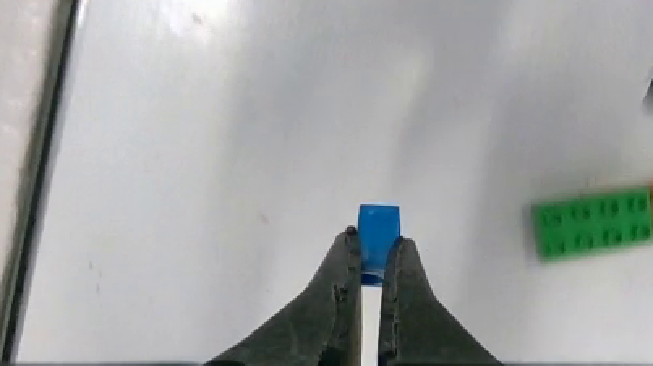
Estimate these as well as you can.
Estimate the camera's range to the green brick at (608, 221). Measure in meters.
The camera is 0.344m from the green brick at (608, 221).
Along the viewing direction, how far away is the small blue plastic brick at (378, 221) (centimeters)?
Roughly 14.6cm.
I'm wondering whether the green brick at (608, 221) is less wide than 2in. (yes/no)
Yes
